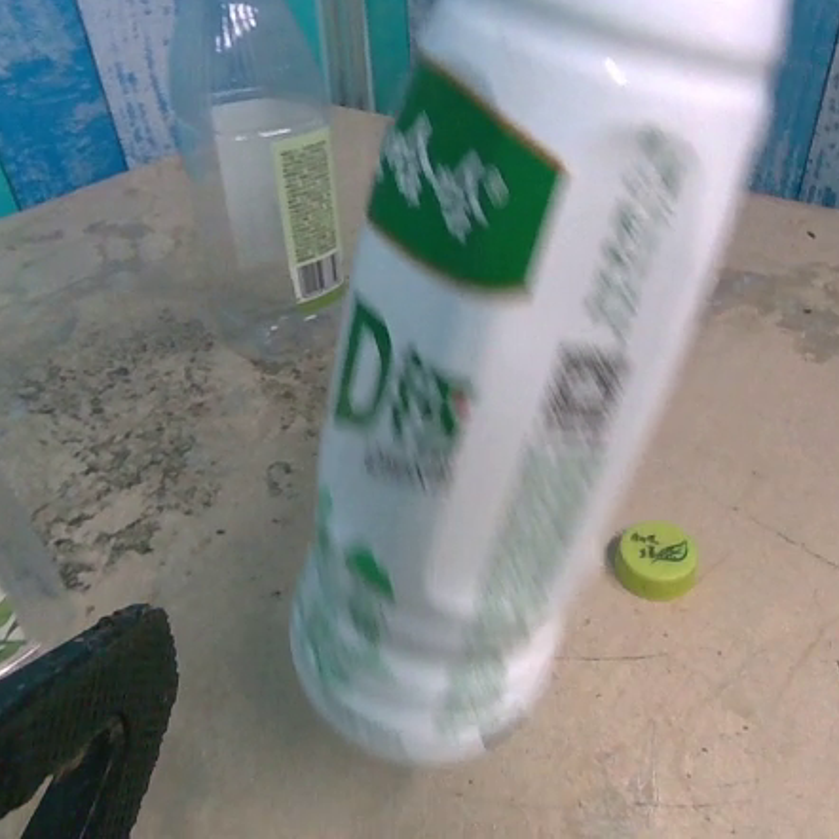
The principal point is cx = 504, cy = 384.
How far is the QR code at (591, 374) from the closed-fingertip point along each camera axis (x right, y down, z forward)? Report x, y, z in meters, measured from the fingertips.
(0.013, -0.035, 0.018)

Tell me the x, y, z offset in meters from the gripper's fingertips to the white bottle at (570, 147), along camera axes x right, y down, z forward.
(0.008, -0.063, -0.001)

